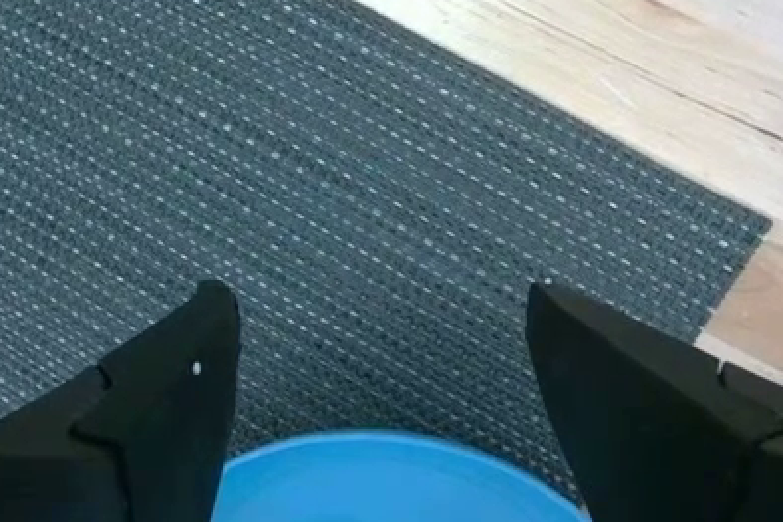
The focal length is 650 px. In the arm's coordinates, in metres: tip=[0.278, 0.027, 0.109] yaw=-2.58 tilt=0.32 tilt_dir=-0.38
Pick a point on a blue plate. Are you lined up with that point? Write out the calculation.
Blue plate: pixel (354, 489)
Spot straight below the gripper: (421, 215)
Gap right in the image ~ -0.022 m
Gap up in the image ~ -0.099 m
Image right, in the arm's axes = (cos(yaw), sin(yaw)) = (cos(-2.58), sin(-2.58)) = (-0.846, -0.533)
Image up, in the arm's axes = (-sin(yaw), cos(yaw)) = (0.533, -0.846)
Move = gap right * image right + gap up * image up = -0.022 * (-0.846, -0.533) + (-0.099) * (0.533, -0.846) = (-0.034, 0.095) m
Target = tip + move = (0.278, 0.027) + (-0.034, 0.095) = (0.244, 0.122) m
Length of the move = sqrt((-0.034)**2 + 0.095**2) = 0.101 m
Lined up (within 0.02 m)? 0.101 >= 0.02, so no
